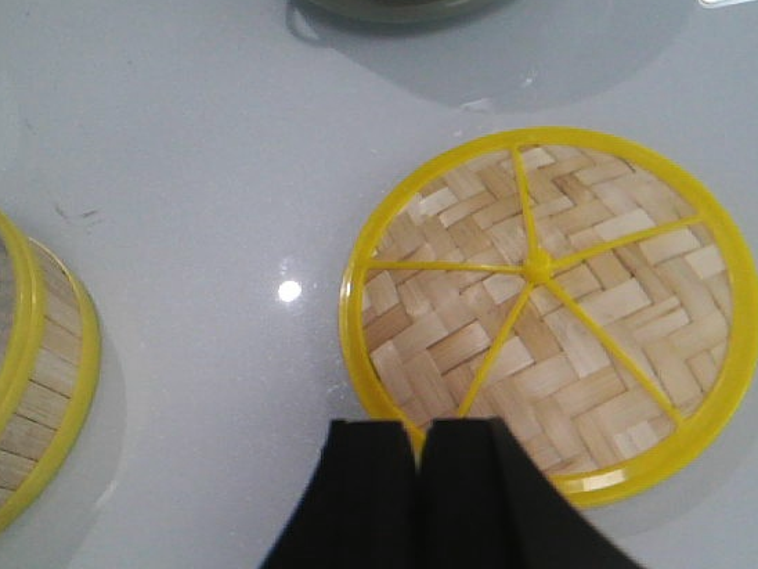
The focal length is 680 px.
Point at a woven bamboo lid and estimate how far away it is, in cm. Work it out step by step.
Position in the image: (548, 281)
Endpoints: (361, 234), (749, 376)
Span in pixels = √((749 − 361)² + (376 − 234)²) = 413 px
Physical span ≈ 21.8 cm
Distance from the camera = focal length × physical span / span in pixels = 680 × 21.8 / 413 = 35.9 cm
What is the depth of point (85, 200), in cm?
47.0
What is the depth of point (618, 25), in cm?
47.1
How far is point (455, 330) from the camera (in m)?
0.351
